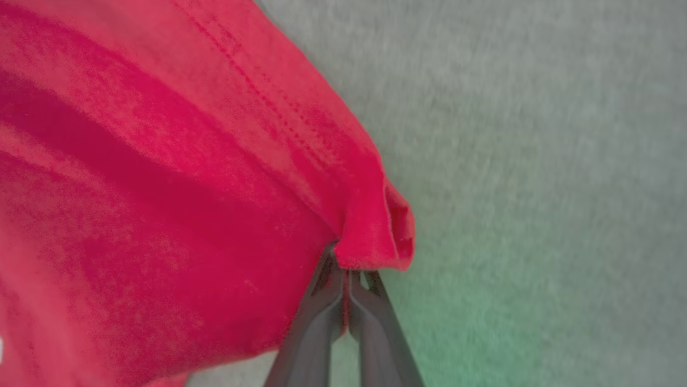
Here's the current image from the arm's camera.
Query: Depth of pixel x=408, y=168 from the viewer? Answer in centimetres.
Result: 10.2
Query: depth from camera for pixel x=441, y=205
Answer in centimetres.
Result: 10.2
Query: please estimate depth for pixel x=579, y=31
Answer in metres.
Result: 0.101
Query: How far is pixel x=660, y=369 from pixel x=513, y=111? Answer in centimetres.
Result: 10.6
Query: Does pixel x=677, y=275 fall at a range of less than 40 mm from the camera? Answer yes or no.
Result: No
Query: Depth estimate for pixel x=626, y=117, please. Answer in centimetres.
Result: 9.9
